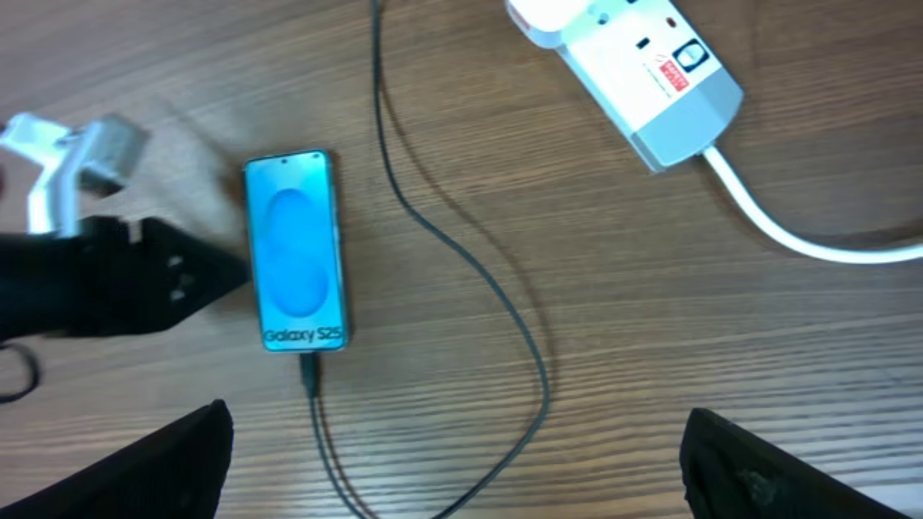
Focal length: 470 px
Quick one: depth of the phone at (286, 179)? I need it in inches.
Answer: 13.4 in
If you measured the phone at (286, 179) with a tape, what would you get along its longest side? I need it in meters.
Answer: 0.144 m
